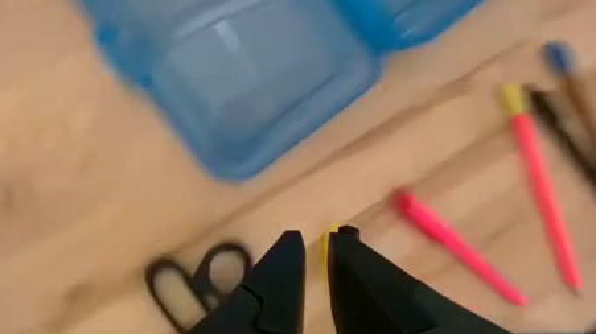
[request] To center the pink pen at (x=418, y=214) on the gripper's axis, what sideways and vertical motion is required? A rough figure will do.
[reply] 9 centimeters to the right, 7 centimeters down
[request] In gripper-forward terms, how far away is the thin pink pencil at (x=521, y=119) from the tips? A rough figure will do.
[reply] approx. 19 centimeters
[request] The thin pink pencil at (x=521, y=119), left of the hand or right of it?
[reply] right
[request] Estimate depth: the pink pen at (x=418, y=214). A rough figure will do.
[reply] approx. 28 centimeters
